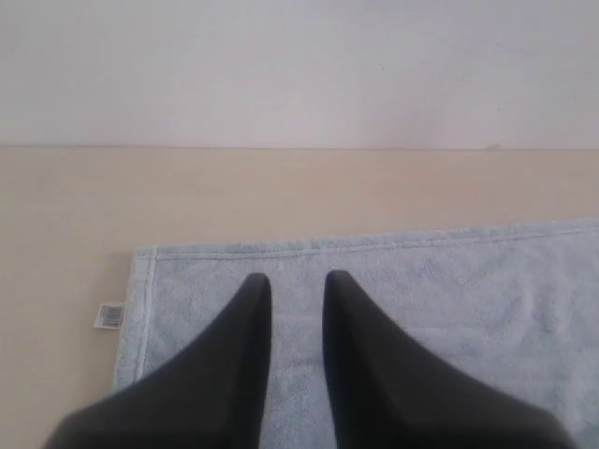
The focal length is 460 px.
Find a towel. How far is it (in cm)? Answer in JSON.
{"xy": [500, 299], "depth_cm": 43.6}
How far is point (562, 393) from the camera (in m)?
0.37
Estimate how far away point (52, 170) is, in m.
0.56
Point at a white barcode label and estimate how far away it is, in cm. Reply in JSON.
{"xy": [109, 318], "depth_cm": 40.2}
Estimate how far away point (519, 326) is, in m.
0.41
